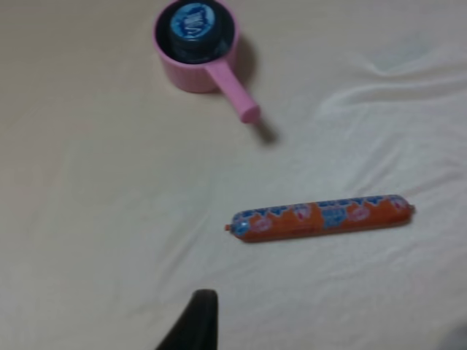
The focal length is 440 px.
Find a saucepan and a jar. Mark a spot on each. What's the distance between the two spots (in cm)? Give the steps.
Saucepan: at (192, 76), depth ≈ 44.1 cm
Jar: at (193, 22), depth ≈ 40.7 cm
Gap in the image plane ≈ 4.1 cm
Depth gap = 44.1 - 40.7 = 3.4 cm
Total distance = sqrt(gap in the image plane^2 + depth gap^2) = sqrt(4.1^2 + 3.4^2) = 5.3 cm
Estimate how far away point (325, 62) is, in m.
0.489
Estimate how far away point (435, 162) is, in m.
0.447
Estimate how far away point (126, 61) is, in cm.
49.5
